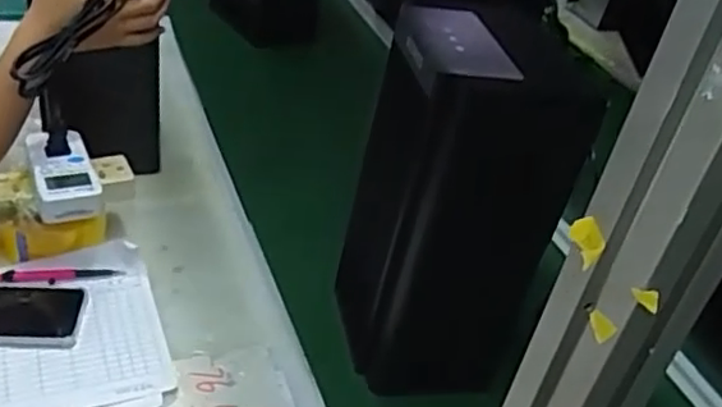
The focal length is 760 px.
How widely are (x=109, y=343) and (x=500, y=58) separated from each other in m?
0.471

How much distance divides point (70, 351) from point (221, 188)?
0.353m

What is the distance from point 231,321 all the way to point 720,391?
1.779 ft

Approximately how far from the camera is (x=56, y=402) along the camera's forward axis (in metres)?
0.687

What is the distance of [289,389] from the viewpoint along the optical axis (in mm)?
756

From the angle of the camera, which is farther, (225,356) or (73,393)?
(225,356)

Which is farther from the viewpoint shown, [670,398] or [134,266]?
[134,266]

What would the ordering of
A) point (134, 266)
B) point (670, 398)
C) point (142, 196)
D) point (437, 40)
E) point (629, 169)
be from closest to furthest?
point (629, 169)
point (437, 40)
point (670, 398)
point (134, 266)
point (142, 196)

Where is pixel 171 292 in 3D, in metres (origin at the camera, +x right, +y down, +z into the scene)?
(-0.210, 0.098, 0.842)

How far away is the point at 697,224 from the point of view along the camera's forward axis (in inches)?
10.50

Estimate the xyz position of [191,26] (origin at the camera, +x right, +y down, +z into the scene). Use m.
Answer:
(-0.321, -0.334, 1.434)

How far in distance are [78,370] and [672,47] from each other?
25.00 inches

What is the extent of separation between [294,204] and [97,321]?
50.8 cm

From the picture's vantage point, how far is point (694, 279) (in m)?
0.288

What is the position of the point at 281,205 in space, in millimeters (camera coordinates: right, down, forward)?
(-131, 3, 1261)

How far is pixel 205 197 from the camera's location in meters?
1.013

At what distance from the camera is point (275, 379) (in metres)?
0.765

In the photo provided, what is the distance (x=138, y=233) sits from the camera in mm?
909

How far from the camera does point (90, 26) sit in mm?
762

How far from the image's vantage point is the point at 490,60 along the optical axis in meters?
0.636

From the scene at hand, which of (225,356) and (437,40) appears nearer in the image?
(437,40)

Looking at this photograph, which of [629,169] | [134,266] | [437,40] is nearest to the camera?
[629,169]

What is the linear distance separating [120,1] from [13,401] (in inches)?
16.04
